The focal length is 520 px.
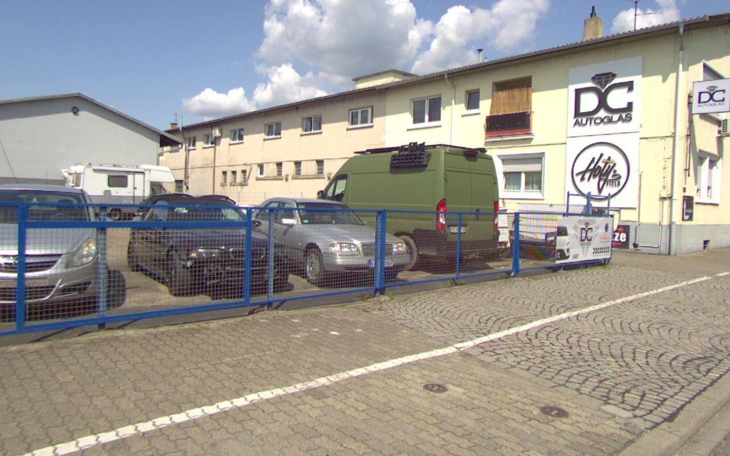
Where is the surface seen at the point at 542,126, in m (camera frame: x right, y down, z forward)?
(6.93, -3.86, 20.78)

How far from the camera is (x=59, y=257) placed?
470 centimetres

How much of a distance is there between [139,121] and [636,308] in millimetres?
31804

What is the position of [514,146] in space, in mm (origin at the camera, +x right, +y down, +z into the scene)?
(6060, -3243, 21611)

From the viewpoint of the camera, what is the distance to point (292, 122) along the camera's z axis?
32.3 meters

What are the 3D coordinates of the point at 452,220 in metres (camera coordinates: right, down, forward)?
(1.67, -0.14, 10.21)

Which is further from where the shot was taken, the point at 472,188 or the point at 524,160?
the point at 524,160

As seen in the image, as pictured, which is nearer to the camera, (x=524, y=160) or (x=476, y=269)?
(x=476, y=269)

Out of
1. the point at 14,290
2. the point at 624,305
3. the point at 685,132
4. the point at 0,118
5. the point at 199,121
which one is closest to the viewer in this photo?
the point at 14,290

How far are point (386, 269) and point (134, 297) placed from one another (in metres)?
3.57

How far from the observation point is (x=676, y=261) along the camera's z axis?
15.3 m

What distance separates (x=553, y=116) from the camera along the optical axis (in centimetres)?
2042

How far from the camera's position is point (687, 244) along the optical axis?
17.6m

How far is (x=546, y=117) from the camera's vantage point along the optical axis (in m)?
20.6

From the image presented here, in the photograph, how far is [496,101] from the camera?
21927mm

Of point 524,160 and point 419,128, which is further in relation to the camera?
point 419,128

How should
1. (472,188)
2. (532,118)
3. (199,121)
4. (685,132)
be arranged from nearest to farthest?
(472,188) → (685,132) → (532,118) → (199,121)

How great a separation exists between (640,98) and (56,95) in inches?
1168

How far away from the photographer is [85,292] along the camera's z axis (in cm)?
560

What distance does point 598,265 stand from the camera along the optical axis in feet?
43.7

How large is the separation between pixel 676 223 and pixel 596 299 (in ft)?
37.2

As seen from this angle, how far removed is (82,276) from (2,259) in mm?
1232

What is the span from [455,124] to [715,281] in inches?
550
